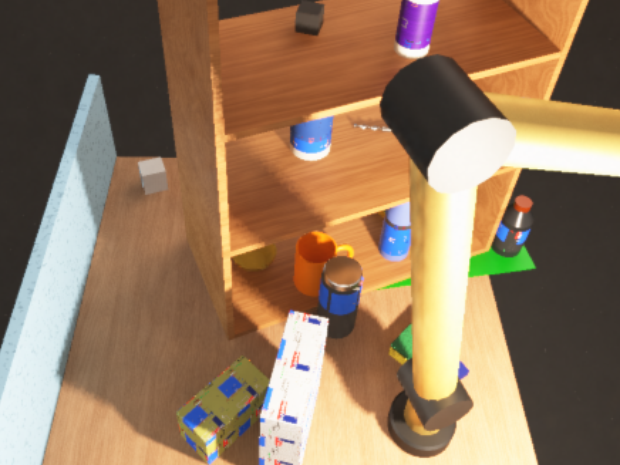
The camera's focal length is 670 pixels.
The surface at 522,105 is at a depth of 0.54 m.
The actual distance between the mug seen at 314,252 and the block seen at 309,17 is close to 0.44 m.
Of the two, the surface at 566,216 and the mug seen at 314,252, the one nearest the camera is the mug seen at 314,252.
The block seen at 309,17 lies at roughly 0.92 m from the camera.
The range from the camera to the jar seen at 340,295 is 1.05 m.
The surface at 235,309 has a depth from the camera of 1.17 m.
